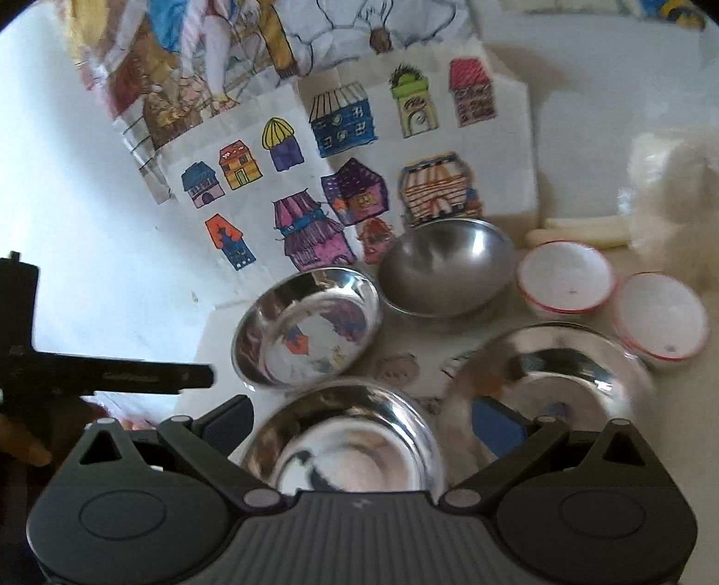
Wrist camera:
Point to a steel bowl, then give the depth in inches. (446, 268), 12.3 in
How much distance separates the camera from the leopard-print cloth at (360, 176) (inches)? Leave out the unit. not in frame
